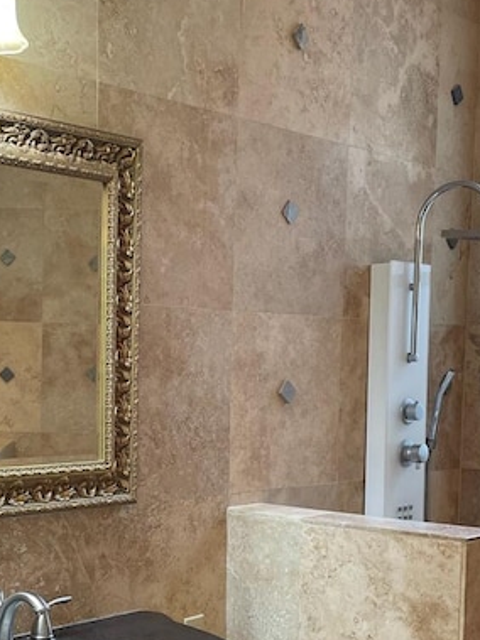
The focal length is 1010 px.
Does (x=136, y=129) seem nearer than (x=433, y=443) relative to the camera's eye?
Yes

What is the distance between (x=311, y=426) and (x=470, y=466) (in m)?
0.89

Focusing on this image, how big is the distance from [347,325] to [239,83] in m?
0.76

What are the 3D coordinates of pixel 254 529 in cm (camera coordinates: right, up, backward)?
(4, -53, -254)

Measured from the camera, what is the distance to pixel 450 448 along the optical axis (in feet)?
11.6

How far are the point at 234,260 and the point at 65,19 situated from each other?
72 centimetres

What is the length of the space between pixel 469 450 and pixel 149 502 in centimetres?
152

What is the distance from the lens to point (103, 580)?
2.27m

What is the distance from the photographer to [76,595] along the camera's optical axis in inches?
86.9

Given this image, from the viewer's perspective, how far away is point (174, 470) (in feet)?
8.11

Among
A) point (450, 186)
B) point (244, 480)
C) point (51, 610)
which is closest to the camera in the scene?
point (51, 610)

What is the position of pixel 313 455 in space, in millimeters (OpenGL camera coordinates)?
(209, -386, -2894)

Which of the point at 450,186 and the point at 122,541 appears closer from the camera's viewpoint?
the point at 122,541

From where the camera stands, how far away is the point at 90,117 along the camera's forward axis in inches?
91.6

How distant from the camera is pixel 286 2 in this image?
287 centimetres

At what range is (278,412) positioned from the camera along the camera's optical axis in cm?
278

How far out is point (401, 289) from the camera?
311cm

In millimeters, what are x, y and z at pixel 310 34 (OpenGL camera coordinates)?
(182, 762, -2944)

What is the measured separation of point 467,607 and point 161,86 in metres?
1.38

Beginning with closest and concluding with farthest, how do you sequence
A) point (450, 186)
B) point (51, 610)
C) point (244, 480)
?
point (51, 610) < point (244, 480) < point (450, 186)

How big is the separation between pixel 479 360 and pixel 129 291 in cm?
162

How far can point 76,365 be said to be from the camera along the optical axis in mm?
2258

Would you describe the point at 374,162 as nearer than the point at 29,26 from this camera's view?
No
